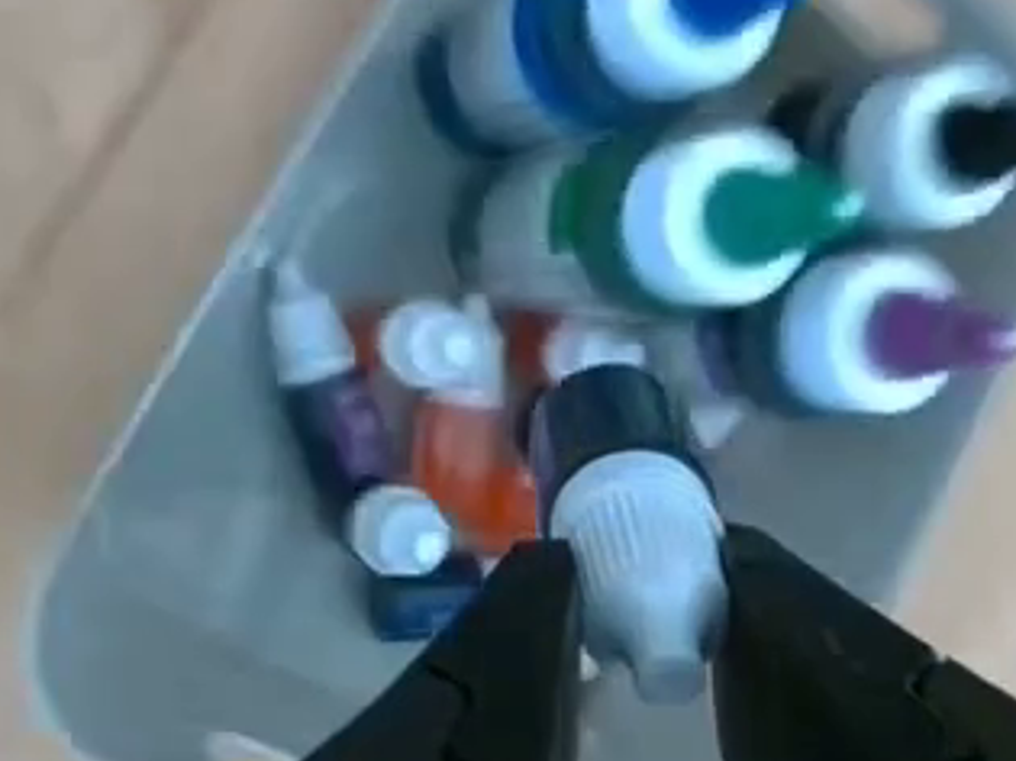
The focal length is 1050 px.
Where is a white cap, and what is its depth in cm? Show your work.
Position in the image: (395, 530)
Opposite edges: (346, 530), (449, 530)
Apparent span = 449 - 346 = 103 px
Real span ~ 2.1 cm
Depth = focal length * real span / apparent span = 1050 * 2.1 / 103 = 21.4 cm
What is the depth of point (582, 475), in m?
0.099
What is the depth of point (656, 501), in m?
0.094
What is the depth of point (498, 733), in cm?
6.4
